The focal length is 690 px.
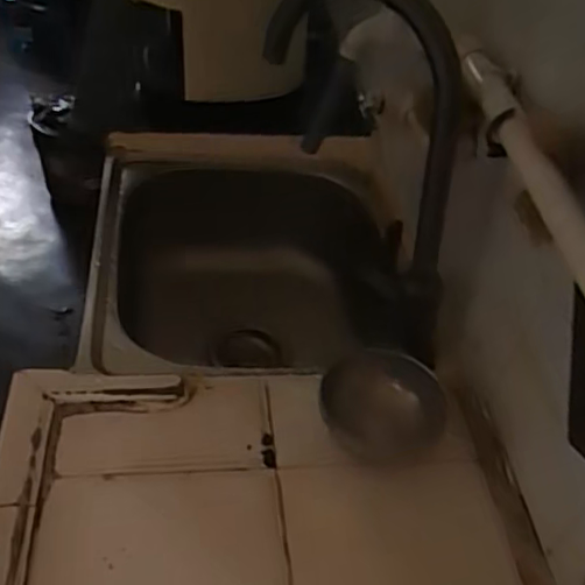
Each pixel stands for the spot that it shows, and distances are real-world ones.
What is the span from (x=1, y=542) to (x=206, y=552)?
148 millimetres

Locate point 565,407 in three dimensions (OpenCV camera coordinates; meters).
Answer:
(0.207, 0.087, 0.520)

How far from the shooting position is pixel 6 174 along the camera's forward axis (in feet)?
6.818

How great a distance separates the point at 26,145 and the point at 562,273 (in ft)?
6.009

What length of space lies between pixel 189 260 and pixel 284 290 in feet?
0.467

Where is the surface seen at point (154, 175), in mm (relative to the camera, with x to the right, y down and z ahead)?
(-186, -157, 934)

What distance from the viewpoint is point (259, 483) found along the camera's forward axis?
0.568 metres

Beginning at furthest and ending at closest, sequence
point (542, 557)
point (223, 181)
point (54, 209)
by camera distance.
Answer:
point (54, 209), point (223, 181), point (542, 557)

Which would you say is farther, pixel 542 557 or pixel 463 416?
pixel 463 416

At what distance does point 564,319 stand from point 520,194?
3.99 inches

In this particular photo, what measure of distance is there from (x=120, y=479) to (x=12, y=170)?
1740mm

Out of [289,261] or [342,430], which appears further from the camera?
[289,261]

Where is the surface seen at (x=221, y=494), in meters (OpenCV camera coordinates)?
(-0.057, 0.164, 0.555)

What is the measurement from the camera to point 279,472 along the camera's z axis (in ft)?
1.896

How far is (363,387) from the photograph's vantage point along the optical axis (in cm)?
60.9

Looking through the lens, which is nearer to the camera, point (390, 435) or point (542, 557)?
point (542, 557)

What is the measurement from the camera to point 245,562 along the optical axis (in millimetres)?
516

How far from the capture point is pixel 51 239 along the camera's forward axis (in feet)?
6.221

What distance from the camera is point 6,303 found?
1.788 metres

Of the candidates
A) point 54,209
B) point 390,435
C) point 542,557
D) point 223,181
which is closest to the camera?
point 542,557

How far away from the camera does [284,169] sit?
0.966 meters

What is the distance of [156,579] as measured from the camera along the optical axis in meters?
0.501

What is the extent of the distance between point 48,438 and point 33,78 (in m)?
2.202
